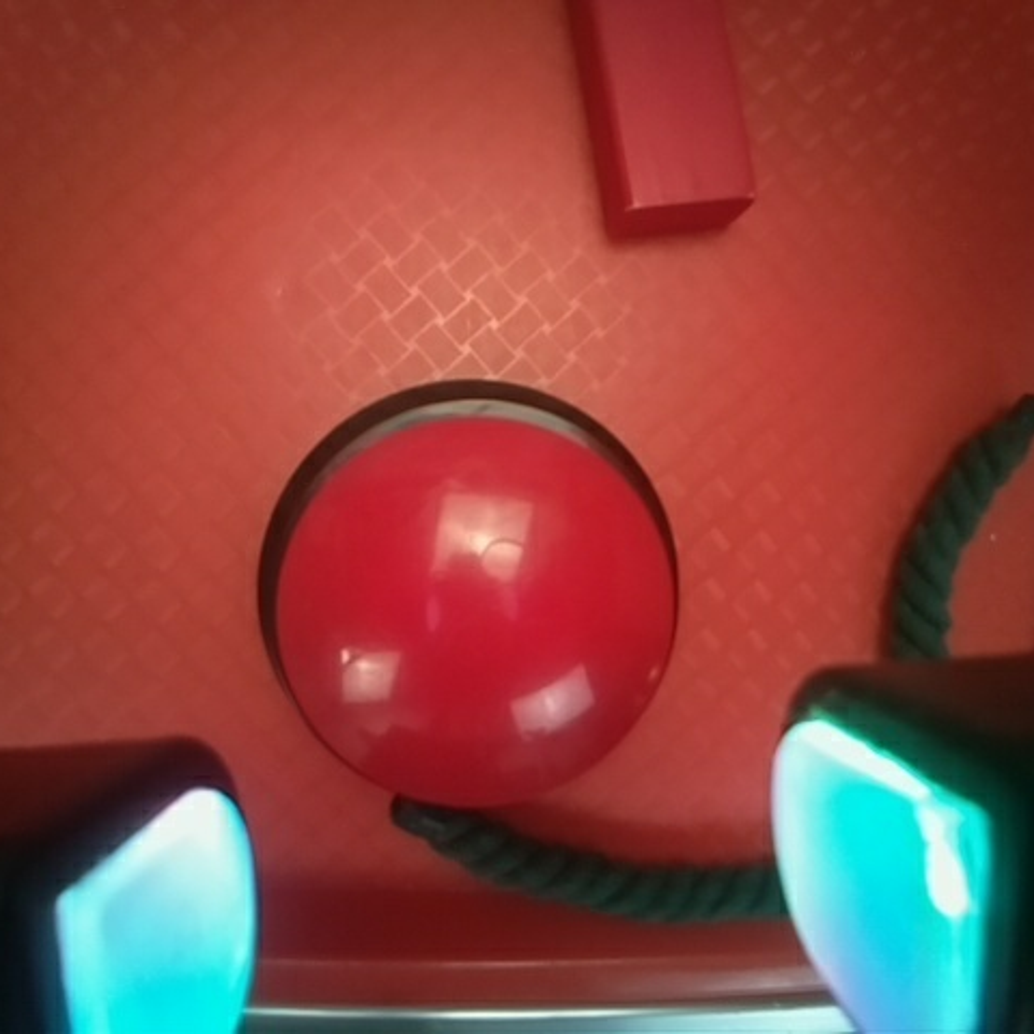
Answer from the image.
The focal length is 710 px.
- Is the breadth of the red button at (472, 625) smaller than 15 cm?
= Yes
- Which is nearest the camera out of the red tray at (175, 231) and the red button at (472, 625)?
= red button
